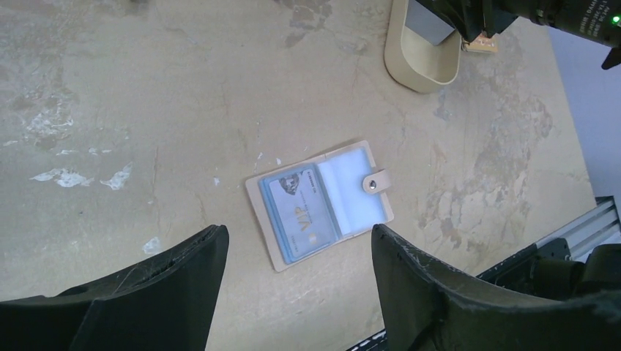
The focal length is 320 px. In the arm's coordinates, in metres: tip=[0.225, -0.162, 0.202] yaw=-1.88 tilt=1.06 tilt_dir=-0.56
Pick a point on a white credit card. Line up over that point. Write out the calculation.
White credit card: pixel (296, 190)
Where the gripper would land: (231, 232)
Error right in the picture: about 0.067 m
Error up in the picture: about 0.047 m
Picture right, in the arm's axes = (cos(yaw), sin(yaw)) = (cos(-1.88), sin(-1.88)) = (-0.304, -0.953)
Picture up, in the arm's axes = (-sin(yaw), cos(yaw)) = (0.953, -0.304)
Move = error right * picture right + error up * picture up = 0.067 * (-0.304, -0.953) + 0.047 * (0.953, -0.304) = (0.024, -0.078) m
Target = tip + move = (0.225, -0.162) + (0.024, -0.078) = (0.249, -0.240) m
Length of the move = sqrt(0.024^2 + (-0.078)^2) = 0.082 m
Already lined up (within 0.02 m)? 0.082 >= 0.02, so no
